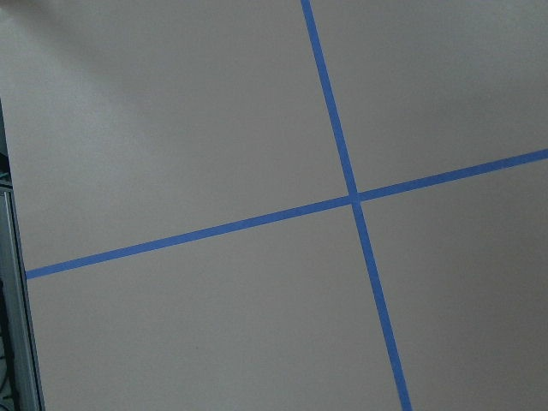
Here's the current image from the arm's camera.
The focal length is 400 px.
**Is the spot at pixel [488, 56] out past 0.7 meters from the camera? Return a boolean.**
false

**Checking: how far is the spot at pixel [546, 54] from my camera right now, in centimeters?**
43.4 centimeters

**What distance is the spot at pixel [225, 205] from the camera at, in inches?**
17.9 inches

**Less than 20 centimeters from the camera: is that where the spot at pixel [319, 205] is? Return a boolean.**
false

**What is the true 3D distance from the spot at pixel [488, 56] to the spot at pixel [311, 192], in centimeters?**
24.7 centimeters

